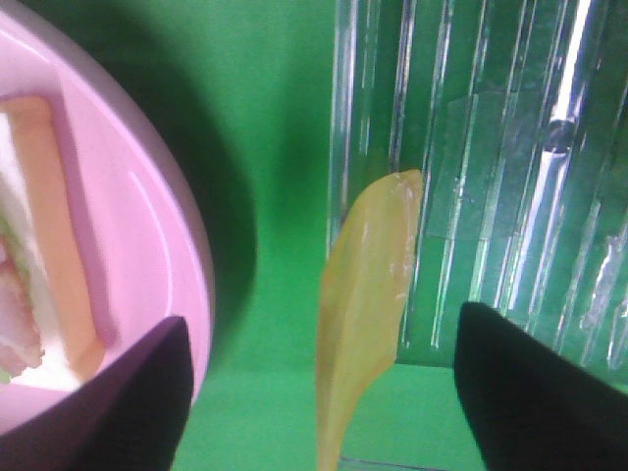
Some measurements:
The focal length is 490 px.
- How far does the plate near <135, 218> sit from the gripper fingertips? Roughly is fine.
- Roughly 4 in
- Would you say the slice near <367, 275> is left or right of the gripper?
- Right
